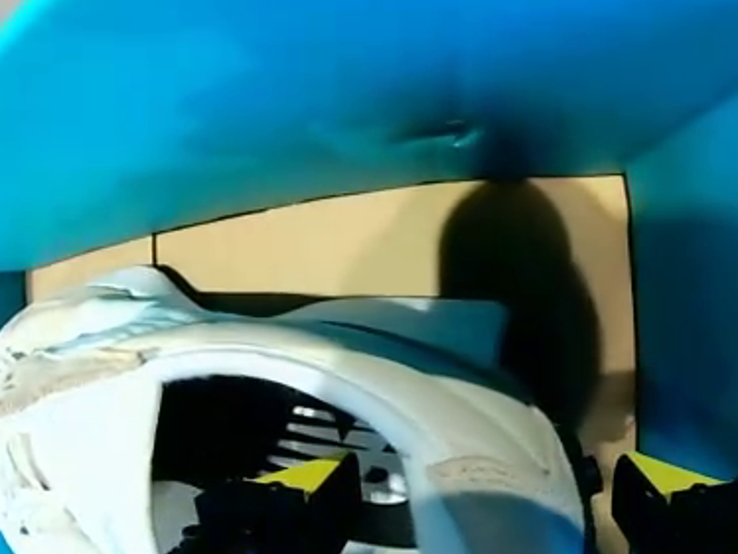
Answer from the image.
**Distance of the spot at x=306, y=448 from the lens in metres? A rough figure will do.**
about 0.12 m

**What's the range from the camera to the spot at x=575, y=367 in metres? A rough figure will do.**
about 0.14 m

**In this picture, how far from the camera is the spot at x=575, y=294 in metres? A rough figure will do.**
about 0.14 m

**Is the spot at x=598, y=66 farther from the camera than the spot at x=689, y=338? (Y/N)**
N

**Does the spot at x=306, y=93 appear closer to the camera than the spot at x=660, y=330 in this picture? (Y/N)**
Y

